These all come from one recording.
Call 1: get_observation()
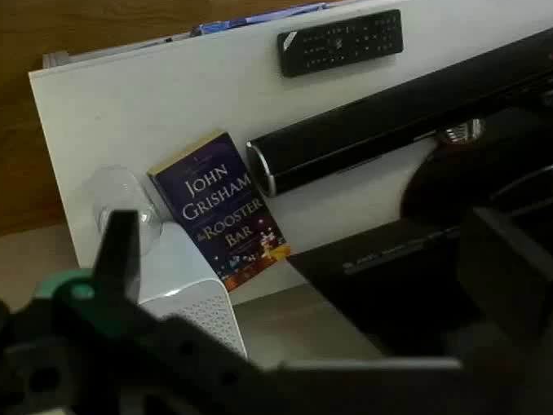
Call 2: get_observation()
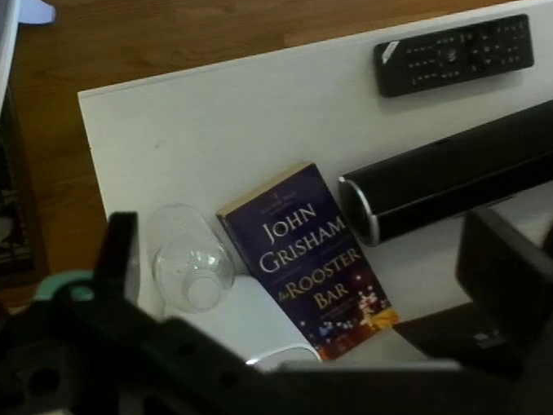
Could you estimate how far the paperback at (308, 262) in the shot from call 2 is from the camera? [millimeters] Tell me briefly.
Its depth is about 595 mm.
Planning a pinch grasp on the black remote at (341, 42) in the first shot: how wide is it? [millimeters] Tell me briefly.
Roughly 56 mm.
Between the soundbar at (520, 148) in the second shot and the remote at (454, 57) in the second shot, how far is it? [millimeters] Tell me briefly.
Best guess: 108 mm.
